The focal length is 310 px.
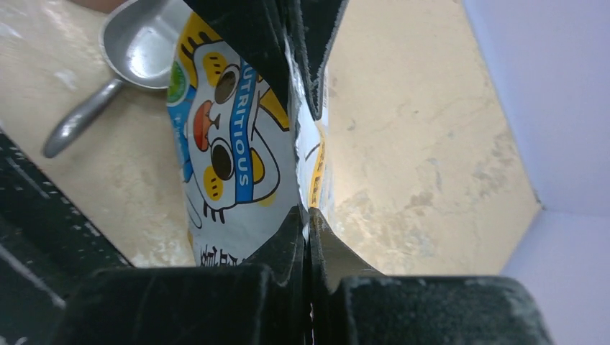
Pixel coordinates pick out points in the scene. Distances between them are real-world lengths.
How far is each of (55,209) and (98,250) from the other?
5.6 cm

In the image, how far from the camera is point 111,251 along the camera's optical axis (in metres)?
0.32

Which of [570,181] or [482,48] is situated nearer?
[482,48]

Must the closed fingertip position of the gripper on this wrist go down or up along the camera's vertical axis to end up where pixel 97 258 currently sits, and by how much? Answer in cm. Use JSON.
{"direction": "down", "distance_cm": 5.7}

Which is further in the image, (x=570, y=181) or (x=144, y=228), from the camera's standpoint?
(x=570, y=181)

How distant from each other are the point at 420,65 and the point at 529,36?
0.23 m

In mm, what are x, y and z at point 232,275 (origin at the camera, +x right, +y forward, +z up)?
(-8, 33, -11)

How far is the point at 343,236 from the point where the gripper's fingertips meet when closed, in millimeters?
334

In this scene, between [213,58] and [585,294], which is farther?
[585,294]

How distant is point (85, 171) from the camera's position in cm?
31.1

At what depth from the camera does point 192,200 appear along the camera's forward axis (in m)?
0.23

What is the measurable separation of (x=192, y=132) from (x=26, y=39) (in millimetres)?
218

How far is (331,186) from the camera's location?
1.497 feet

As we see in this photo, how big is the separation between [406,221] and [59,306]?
0.47 m

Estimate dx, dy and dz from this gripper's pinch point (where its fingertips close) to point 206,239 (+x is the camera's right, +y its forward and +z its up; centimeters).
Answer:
(-7.1, 7.0, -1.8)

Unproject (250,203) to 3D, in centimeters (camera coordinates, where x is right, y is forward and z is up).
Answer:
(-3.4, 17.8, -1.5)

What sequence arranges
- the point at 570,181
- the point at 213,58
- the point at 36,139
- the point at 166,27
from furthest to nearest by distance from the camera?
the point at 570,181 > the point at 166,27 > the point at 36,139 > the point at 213,58

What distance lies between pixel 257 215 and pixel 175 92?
4.93 inches

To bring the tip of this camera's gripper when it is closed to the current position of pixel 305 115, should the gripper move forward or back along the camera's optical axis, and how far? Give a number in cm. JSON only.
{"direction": "back", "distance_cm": 3.4}

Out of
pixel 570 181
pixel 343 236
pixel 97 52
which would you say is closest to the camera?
pixel 97 52

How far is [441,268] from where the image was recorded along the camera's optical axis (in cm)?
58.5

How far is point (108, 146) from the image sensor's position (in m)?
0.32

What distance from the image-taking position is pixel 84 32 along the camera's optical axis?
30.8 cm

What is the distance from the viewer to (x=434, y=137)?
56.9 centimetres

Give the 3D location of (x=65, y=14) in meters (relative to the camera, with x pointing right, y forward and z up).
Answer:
(-0.239, 0.301, 0.158)

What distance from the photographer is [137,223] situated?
0.34 m

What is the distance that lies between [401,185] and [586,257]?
454 millimetres
